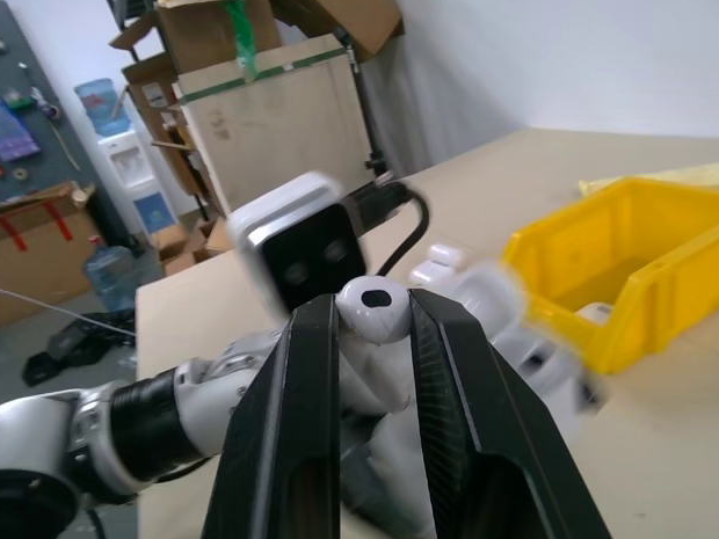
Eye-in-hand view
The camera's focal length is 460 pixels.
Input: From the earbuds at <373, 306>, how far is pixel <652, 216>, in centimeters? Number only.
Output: 43.5
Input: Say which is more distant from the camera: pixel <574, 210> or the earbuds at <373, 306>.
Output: pixel <574, 210>
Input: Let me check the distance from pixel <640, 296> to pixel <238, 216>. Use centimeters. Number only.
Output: 26.4
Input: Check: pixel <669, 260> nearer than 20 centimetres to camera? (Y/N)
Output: N.
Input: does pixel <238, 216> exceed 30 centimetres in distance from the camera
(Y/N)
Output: N.
